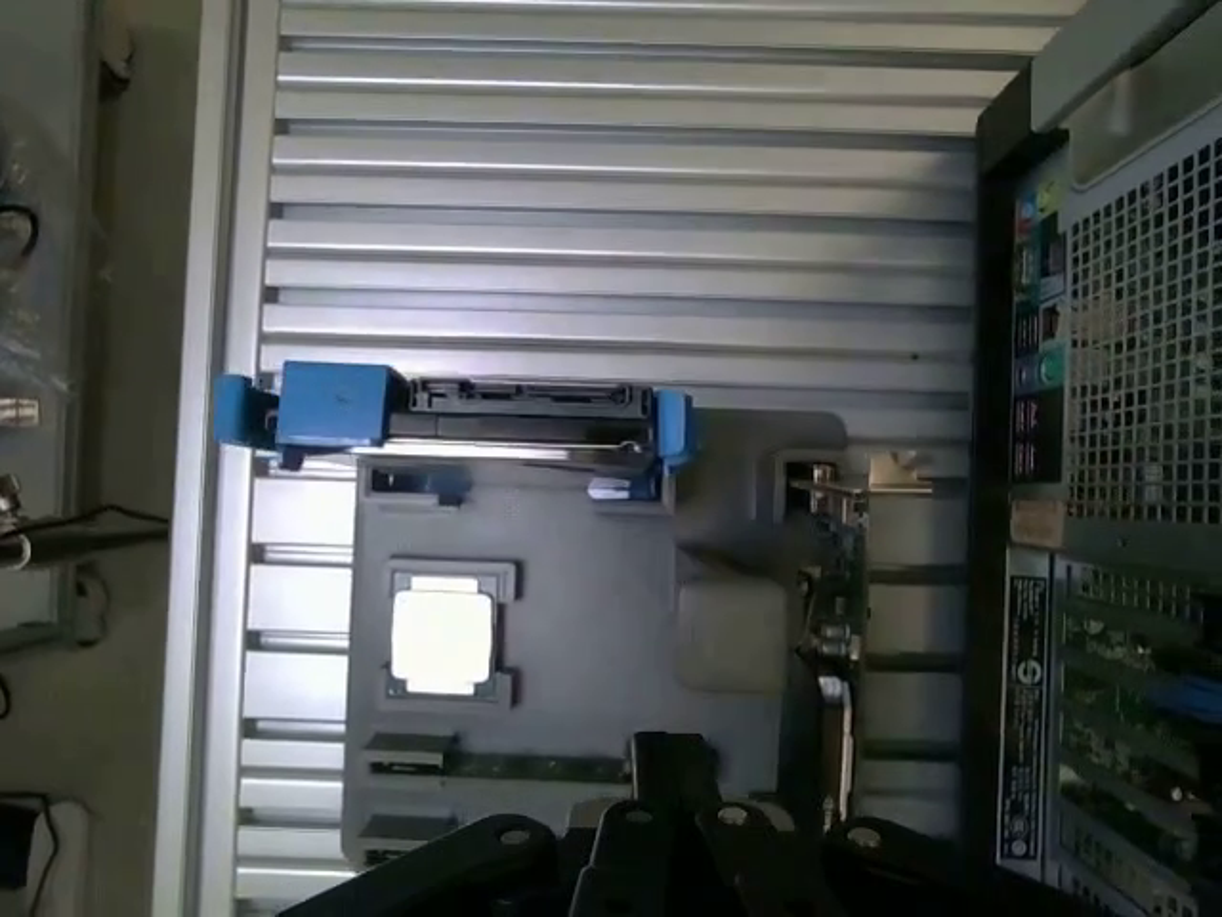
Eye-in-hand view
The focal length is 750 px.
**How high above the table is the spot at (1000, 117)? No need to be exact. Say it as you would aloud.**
Three centimetres.

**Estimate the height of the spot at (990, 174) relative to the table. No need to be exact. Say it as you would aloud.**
Two centimetres.

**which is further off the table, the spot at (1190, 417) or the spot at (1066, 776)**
The spot at (1190, 417).

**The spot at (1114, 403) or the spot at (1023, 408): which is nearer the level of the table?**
The spot at (1023, 408).

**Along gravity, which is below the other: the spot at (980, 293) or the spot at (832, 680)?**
The spot at (980, 293).

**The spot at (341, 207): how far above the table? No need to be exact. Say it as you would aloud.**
Zero centimetres.

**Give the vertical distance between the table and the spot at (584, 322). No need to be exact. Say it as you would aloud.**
Zero centimetres.

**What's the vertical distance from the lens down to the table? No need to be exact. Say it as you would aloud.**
Thirty-four centimetres.

